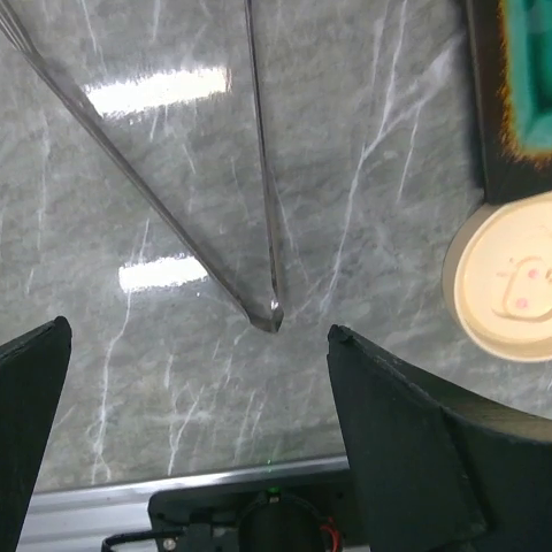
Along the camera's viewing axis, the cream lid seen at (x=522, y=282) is 29.8 cm out.
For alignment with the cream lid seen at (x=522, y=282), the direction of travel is right.
